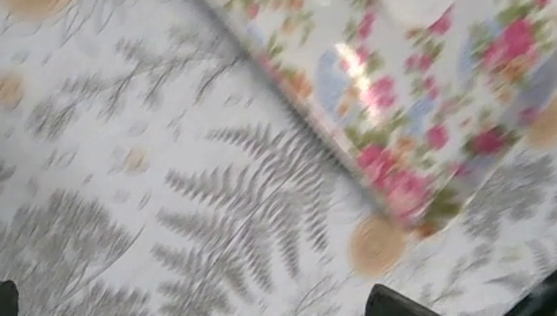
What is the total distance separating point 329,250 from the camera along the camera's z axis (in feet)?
1.109

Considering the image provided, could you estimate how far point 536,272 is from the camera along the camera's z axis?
0.429 m

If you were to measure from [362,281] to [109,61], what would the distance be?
196 millimetres

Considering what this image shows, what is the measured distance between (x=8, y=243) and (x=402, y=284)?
0.237 meters

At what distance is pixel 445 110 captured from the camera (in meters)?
0.362

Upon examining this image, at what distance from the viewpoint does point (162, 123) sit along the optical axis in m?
0.278

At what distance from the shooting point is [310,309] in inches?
13.28

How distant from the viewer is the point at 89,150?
0.860 ft

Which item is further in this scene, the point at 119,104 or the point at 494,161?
the point at 494,161

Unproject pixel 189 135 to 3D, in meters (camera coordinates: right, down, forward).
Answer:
(-0.044, -0.011, 0.286)

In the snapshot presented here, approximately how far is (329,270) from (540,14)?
20.3cm

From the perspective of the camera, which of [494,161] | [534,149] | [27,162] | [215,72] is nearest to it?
[27,162]

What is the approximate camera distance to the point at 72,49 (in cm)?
25.4

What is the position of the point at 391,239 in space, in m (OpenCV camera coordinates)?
(0.067, 0.050, 0.360)

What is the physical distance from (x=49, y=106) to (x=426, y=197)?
0.744 feet

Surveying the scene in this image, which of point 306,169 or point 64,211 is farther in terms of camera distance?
point 306,169

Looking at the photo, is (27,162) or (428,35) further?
(428,35)

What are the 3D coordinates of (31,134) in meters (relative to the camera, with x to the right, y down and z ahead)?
(-0.110, -0.011, 0.248)

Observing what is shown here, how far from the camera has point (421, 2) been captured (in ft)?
1.100

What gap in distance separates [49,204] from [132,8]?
97mm

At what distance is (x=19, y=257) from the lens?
0.825 ft

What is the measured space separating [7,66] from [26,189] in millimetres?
54

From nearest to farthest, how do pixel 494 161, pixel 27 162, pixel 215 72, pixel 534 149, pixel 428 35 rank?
pixel 27 162, pixel 215 72, pixel 428 35, pixel 494 161, pixel 534 149
